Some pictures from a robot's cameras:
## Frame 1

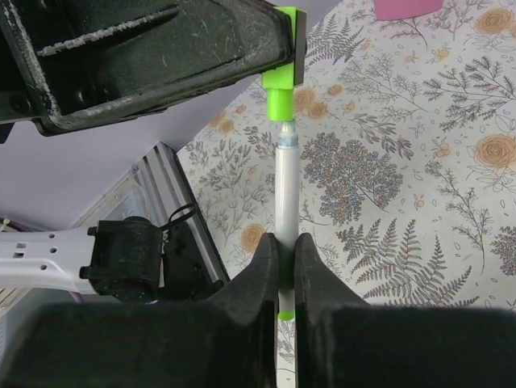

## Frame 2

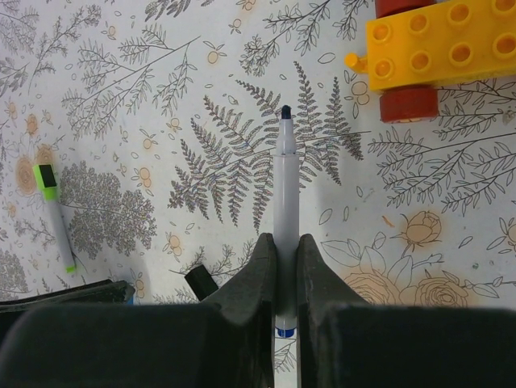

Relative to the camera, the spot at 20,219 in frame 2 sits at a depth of 40.1 cm.
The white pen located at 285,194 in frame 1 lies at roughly 12.8 cm from the camera.
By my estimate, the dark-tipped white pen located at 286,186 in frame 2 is 11.7 cm from the camera.
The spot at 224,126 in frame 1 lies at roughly 60.5 cm from the camera.
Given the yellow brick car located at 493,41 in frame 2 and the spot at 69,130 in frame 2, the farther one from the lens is the spot at 69,130 in frame 2.
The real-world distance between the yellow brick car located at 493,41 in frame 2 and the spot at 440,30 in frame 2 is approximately 2.1 cm.
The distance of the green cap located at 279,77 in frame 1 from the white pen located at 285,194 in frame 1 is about 4.1 cm.
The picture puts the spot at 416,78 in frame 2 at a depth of 14.8 cm.
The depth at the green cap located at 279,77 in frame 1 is 11.2 cm.
